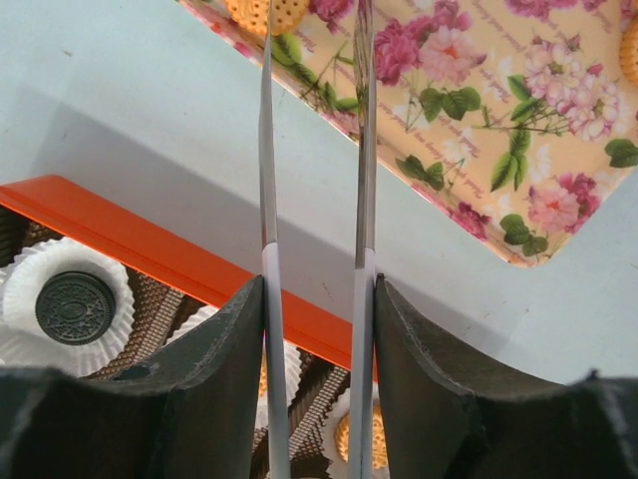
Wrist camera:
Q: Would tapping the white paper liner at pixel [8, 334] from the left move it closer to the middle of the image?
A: yes
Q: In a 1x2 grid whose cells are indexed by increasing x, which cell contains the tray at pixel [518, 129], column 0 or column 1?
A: column 1
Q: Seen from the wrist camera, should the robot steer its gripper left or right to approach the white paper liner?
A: left
